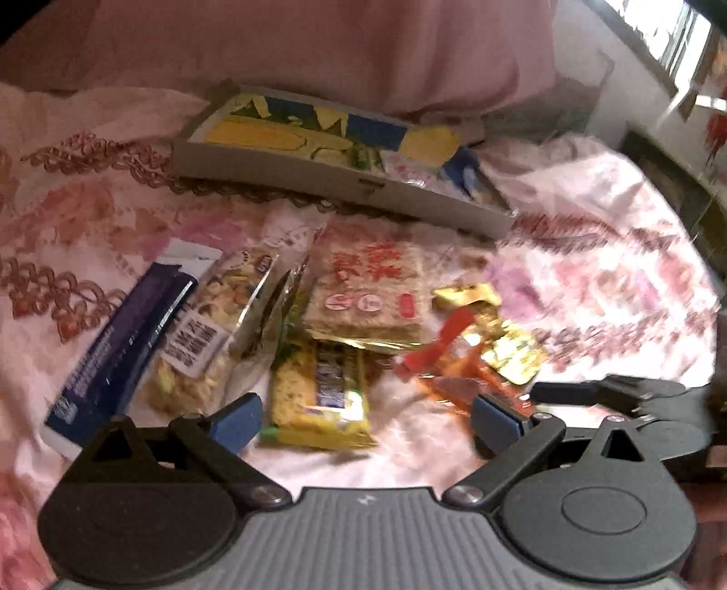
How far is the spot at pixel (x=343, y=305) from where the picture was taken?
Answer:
Around 0.192 metres
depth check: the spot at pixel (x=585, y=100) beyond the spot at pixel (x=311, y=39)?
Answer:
Yes
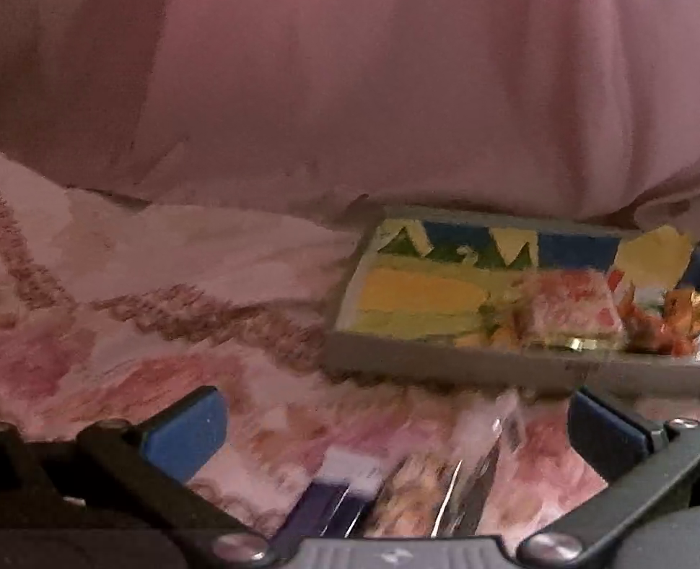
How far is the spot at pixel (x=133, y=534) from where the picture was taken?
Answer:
Around 0.062 metres
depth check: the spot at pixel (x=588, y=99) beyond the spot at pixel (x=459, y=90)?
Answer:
No
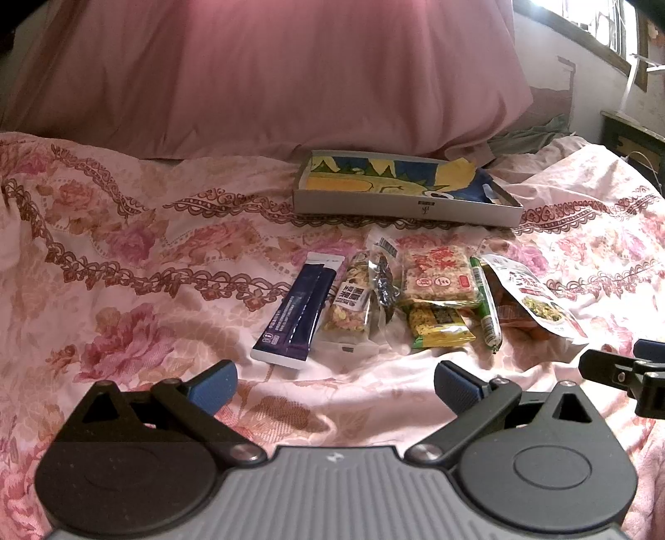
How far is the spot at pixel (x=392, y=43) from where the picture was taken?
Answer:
Around 0.507 metres
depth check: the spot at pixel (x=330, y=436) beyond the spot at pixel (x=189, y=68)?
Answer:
No
